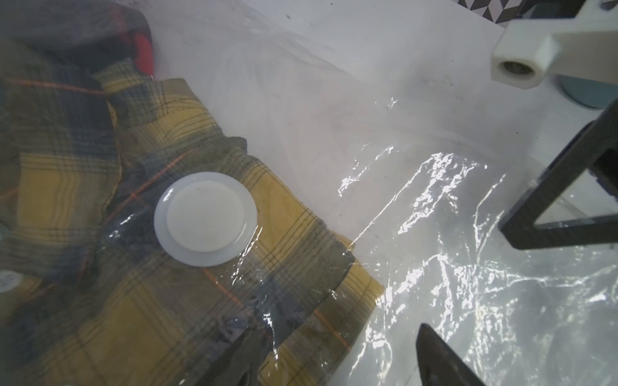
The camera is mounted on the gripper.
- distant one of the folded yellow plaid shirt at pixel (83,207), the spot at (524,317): The spot at (524,317).
